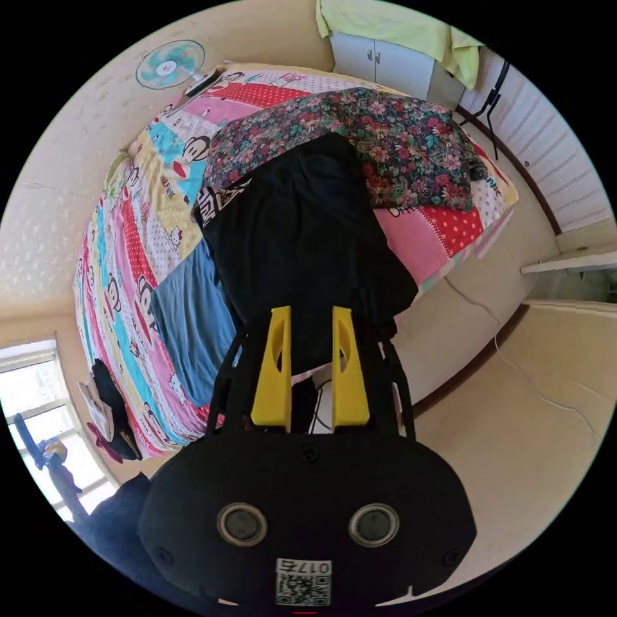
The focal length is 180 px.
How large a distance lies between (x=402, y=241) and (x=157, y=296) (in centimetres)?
52.4

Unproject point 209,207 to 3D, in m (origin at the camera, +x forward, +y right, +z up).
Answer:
(0.230, -0.156, 0.169)

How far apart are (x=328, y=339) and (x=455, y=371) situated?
3.075ft

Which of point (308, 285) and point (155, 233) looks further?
point (155, 233)

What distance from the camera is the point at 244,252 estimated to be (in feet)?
0.757

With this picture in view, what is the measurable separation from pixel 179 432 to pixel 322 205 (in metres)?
0.675

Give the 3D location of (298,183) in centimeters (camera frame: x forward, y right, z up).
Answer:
(21.0, -1.4, 18.2)

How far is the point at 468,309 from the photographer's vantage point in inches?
27.18

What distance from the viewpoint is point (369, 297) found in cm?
20.7

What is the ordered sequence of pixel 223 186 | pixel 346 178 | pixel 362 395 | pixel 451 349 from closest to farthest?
pixel 362 395
pixel 346 178
pixel 223 186
pixel 451 349

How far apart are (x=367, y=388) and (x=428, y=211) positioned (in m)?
0.285

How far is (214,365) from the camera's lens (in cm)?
30.6

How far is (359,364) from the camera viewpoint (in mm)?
78

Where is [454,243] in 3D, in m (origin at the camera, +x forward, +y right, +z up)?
(0.213, 0.226, 0.111)

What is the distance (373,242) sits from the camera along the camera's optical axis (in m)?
0.206

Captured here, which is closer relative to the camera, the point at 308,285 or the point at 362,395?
the point at 362,395

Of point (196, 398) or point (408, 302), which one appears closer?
point (408, 302)

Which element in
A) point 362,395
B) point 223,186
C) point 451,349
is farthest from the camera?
point 451,349

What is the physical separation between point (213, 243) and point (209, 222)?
3.5 cm

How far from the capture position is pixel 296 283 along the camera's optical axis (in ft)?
0.730

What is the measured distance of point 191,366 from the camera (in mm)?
325

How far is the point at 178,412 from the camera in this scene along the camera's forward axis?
379mm

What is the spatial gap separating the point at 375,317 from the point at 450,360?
865mm
